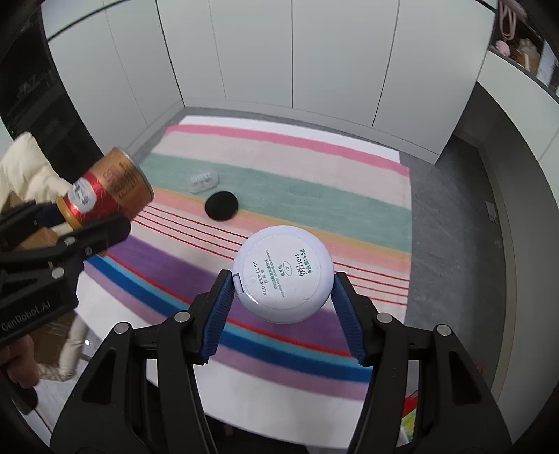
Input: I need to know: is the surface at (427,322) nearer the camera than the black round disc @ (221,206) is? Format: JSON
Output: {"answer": false}
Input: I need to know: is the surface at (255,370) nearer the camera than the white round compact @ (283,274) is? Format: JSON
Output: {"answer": false}
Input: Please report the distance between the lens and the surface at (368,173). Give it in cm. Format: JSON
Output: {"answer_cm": 36.7}
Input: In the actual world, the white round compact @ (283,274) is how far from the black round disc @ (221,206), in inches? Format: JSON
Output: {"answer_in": 9.7}
